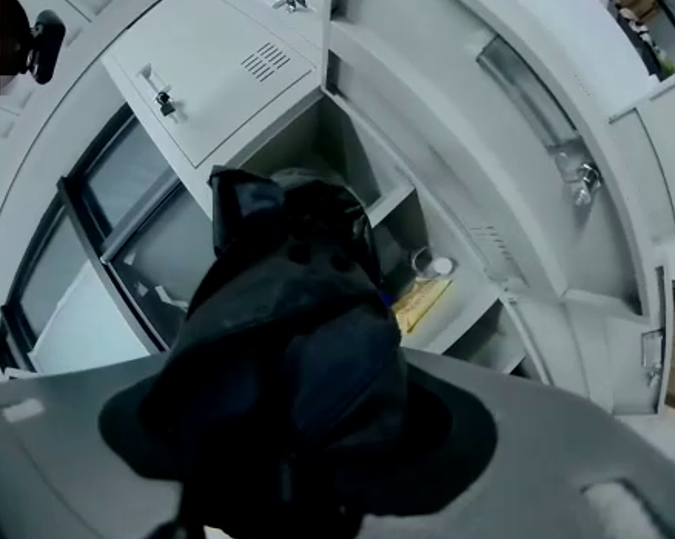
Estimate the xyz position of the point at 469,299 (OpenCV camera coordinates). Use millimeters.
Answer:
(222, 55, 384)

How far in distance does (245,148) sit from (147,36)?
1.267ft

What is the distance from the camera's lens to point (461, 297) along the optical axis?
0.400 meters

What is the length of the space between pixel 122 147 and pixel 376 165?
5.295 ft

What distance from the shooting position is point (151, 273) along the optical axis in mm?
1088

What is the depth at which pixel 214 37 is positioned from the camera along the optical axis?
10.00 inches

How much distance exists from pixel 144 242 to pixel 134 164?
20.76 inches

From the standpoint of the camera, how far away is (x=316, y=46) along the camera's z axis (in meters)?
0.278

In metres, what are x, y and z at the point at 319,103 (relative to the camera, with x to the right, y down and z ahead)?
(-0.026, -0.331, 0.397)

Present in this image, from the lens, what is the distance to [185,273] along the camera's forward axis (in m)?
1.141

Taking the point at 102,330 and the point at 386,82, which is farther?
the point at 102,330

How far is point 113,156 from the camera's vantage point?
957 mm

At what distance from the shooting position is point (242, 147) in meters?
0.295

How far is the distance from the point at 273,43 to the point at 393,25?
0.858 ft

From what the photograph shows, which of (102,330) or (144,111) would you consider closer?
(144,111)

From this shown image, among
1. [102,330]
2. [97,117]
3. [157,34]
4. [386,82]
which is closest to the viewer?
[386,82]

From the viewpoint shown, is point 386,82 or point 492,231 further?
point 492,231

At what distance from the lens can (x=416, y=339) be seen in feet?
1.318

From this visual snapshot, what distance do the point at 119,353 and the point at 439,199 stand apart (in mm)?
1780

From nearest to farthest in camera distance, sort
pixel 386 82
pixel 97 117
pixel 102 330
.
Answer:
pixel 386 82, pixel 97 117, pixel 102 330

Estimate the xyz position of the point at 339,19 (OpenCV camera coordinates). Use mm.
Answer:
(15, -254, 161)

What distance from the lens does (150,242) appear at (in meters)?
1.037

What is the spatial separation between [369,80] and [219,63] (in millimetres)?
273
